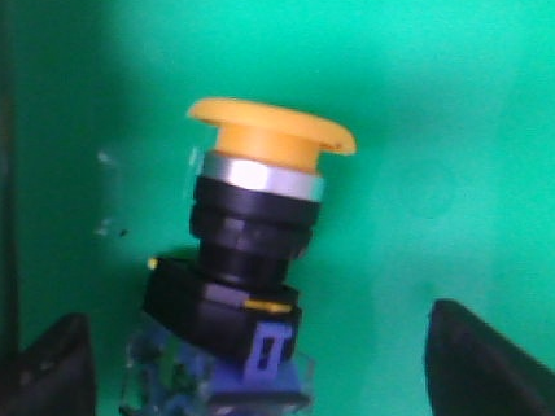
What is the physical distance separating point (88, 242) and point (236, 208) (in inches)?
1.90

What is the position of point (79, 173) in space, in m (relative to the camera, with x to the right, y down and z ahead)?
(-0.048, -0.009, 0.155)

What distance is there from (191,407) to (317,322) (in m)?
0.052

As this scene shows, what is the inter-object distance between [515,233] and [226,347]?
0.095 meters

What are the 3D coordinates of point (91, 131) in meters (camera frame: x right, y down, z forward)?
(-0.046, -0.019, 0.155)

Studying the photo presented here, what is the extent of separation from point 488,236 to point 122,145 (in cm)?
10.2

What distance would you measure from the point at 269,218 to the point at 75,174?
0.055m

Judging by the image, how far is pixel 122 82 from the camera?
0.511ft

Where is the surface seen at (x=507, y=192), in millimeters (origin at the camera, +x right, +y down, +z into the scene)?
(64, -4, 180)

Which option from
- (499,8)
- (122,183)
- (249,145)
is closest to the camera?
(249,145)

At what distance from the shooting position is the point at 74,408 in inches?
4.07

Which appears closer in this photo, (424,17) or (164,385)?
(164,385)

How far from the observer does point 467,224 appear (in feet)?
0.586

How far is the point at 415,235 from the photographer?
176 mm

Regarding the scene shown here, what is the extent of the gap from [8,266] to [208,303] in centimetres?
3.9

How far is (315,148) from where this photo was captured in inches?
5.40

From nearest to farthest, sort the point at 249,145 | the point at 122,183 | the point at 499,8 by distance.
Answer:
the point at 249,145 → the point at 122,183 → the point at 499,8

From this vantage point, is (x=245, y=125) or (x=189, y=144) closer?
(x=245, y=125)

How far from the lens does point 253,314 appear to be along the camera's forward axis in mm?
127

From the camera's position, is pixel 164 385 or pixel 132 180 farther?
pixel 132 180

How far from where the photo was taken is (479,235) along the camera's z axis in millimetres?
179

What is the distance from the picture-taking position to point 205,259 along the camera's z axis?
0.134 m

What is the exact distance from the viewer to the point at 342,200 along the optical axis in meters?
0.171
